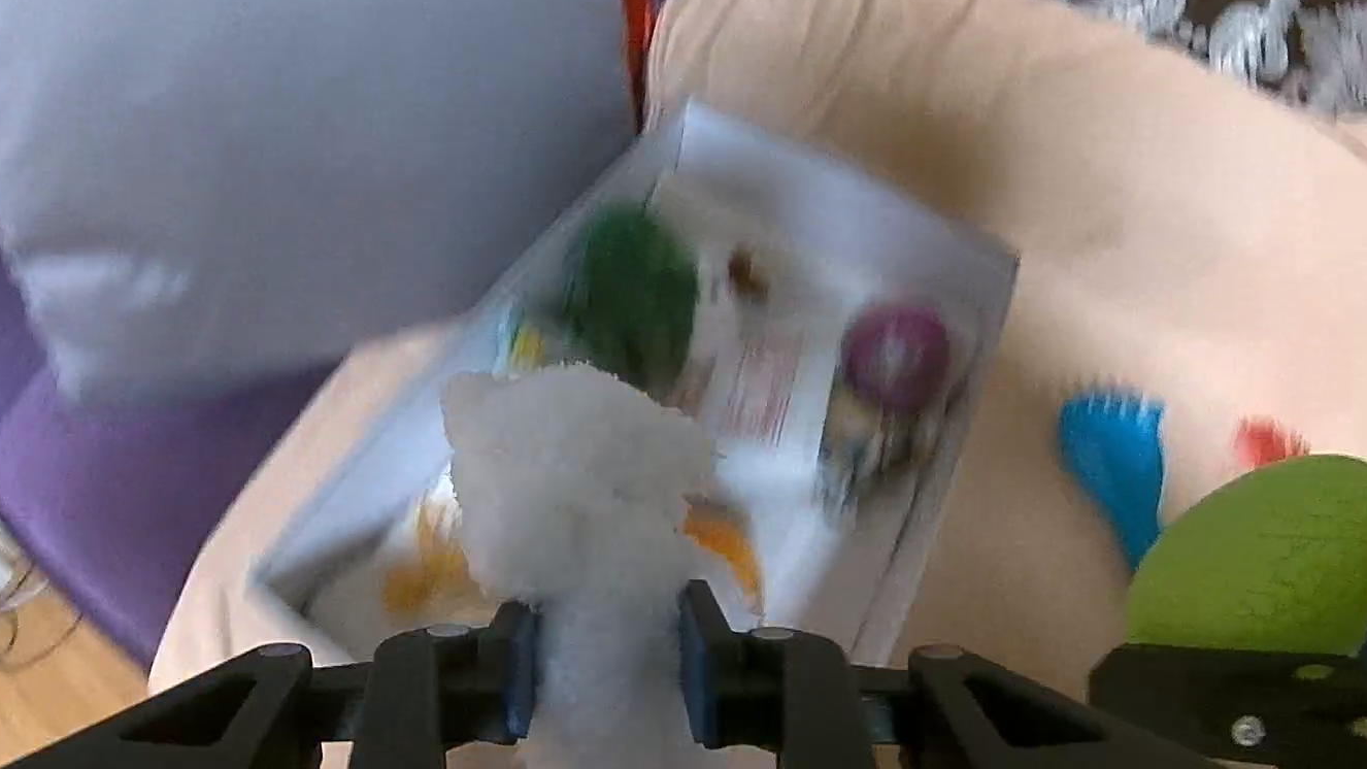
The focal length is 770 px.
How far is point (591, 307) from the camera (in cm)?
32.6
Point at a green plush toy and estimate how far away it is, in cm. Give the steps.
Position in the image: (631, 293)
Endpoints: (571, 276), (693, 316)
Size in the image = √((693 - 571)² + (316 - 276)²) = 128 px
True size ≈ 5.7 cm
Depth = focal length × true size / size in the image = 770 × 5.7 / 128 = 34.3 cm
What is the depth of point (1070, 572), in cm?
36.4
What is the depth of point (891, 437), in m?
0.335
